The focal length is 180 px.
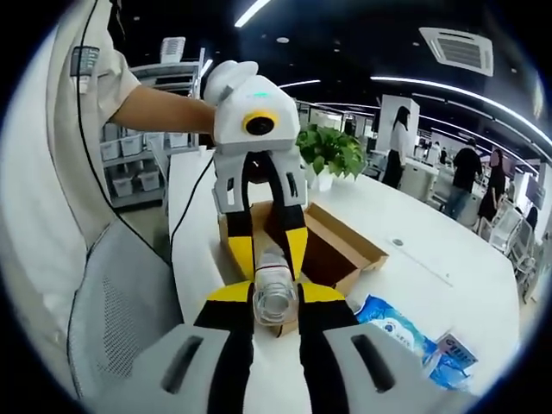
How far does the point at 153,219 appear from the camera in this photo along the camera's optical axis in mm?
1813

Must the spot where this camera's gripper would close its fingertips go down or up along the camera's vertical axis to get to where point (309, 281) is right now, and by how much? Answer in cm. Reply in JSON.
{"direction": "down", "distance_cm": 10.6}

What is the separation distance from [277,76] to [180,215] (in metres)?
5.677

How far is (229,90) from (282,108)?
0.047 m

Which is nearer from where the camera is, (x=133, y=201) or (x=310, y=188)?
(x=310, y=188)

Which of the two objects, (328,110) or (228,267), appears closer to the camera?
(228,267)

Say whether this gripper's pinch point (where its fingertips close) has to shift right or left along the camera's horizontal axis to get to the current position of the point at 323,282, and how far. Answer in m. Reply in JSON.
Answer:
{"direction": "right", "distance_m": 0.084}

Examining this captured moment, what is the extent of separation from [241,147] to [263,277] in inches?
4.38

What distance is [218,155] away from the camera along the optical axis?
0.166m

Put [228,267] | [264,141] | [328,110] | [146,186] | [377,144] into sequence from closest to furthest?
[264,141] < [228,267] < [146,186] < [377,144] < [328,110]

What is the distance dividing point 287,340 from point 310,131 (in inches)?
27.22

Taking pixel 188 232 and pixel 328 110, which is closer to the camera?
pixel 188 232

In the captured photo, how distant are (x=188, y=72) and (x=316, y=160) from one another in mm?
2446

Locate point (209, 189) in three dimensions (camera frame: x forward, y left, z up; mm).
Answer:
(750, 291, 63)

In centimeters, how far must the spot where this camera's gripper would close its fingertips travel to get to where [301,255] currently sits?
3.5

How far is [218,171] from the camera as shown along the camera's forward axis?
164mm

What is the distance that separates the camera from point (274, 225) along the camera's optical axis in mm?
480

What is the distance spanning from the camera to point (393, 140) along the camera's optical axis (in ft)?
6.854

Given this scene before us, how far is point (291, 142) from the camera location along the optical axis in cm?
16.4

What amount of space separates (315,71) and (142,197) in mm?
4895

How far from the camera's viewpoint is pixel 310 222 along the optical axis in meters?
0.519

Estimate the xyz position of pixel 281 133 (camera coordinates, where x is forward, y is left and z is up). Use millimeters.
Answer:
(147, -4, 60)

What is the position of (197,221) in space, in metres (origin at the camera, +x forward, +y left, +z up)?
(0.521, 0.241, -0.053)

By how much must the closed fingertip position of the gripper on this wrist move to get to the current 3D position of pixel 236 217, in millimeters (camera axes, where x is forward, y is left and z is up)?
(28, 46, 43)

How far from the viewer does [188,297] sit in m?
0.281

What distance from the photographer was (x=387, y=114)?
4208 millimetres

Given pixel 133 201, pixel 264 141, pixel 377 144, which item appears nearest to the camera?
pixel 264 141
